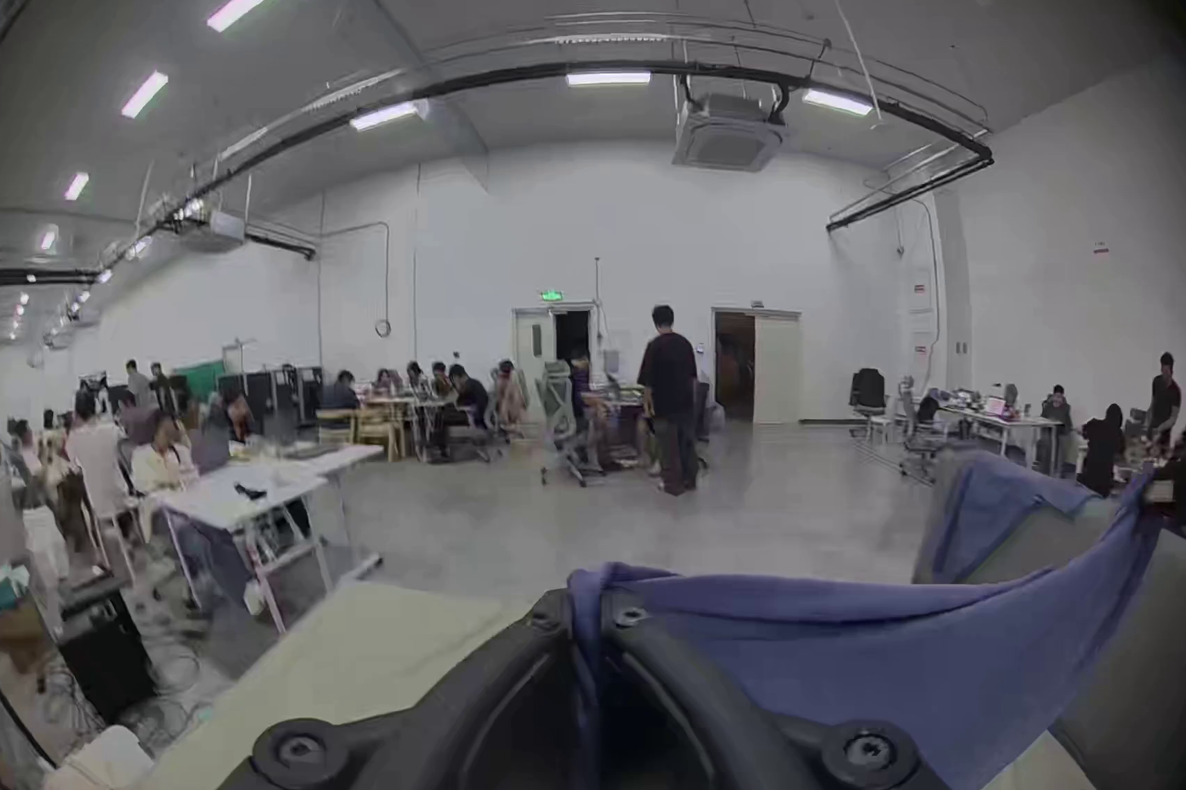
The camera is separated from the shirt at <667, 371> by 3.28 m.
In real life, the shirt at <667, 371> is about 0.72 m long.
Width-wise, the shirt at <667, 371> comes in at 0.51 m.
